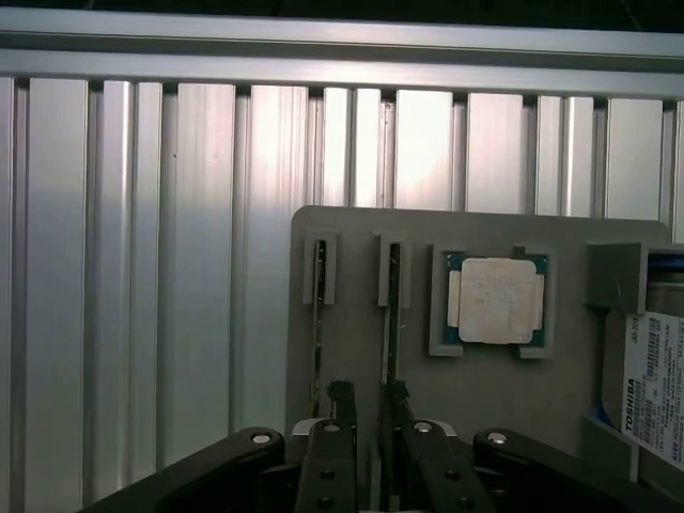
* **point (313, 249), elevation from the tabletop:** 28 millimetres
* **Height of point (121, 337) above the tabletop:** 0 millimetres
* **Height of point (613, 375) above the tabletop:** 23 millimetres
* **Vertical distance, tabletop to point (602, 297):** 20 millimetres
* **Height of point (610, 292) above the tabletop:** 26 millimetres
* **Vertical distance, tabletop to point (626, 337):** 32 millimetres
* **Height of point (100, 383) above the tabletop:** 0 millimetres
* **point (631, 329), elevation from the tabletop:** 35 millimetres
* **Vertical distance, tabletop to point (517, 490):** 138 millimetres
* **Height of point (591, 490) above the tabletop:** 152 millimetres
